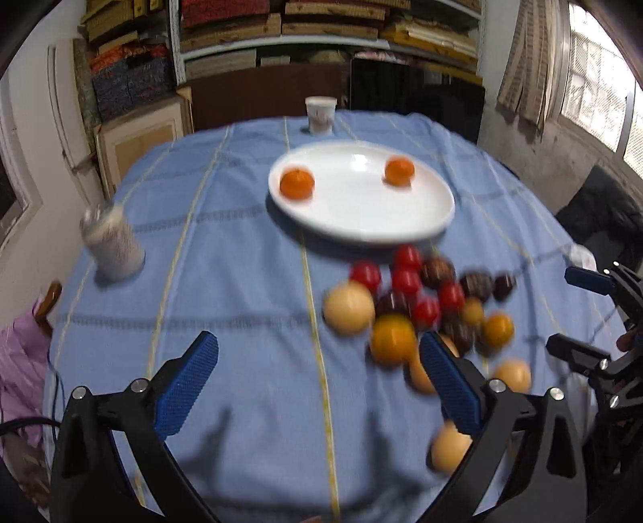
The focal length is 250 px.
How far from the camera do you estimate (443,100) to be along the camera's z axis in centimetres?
115.7

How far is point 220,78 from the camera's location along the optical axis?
3.131 ft

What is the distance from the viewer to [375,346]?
0.173 metres

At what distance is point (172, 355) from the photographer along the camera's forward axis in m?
0.187

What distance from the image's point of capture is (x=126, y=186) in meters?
0.379

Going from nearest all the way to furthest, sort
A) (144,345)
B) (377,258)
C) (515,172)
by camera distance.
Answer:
(144,345)
(377,258)
(515,172)

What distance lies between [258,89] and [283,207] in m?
1.198

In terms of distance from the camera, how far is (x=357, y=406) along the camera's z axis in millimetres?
165

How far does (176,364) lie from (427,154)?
22.78 inches

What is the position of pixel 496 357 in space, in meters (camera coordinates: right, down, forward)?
(0.174, 0.090, 0.183)

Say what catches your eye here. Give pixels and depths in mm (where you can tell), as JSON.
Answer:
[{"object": "tin can", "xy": [115, 241], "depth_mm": 204}, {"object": "blue tablecloth", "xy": [225, 258], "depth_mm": 265}, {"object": "paper cup", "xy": [320, 115], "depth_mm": 483}, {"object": "white plate", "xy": [362, 225]}]

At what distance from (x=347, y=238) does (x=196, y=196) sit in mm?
261

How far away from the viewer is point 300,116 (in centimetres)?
119.3

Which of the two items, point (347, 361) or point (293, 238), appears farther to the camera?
point (293, 238)

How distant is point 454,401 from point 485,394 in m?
0.013

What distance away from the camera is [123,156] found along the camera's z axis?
97.5 centimetres

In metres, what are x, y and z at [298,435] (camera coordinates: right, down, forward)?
(-0.014, 0.125, 0.150)

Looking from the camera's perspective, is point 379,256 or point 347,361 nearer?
point 347,361
